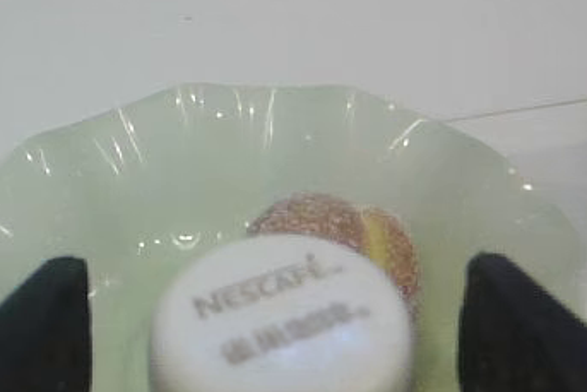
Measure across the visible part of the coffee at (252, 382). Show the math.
Actual size ≈ 3.0 cm
Edges: (149, 382), (413, 382)
Apparent size = 413 − 149 = 264 px
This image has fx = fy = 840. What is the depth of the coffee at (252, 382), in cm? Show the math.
Depth = focal length × actual size ÷ apparent size = 840 × 3.0 ÷ 264 = 9.5 cm
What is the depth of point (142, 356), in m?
0.30
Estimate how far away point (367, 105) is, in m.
0.35
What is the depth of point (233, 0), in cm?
58.6
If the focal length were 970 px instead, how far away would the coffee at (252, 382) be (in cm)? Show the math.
Depth = focal length × actual size ÷ apparent size = 970 × 3.0 ÷ 264 = 11.0 cm
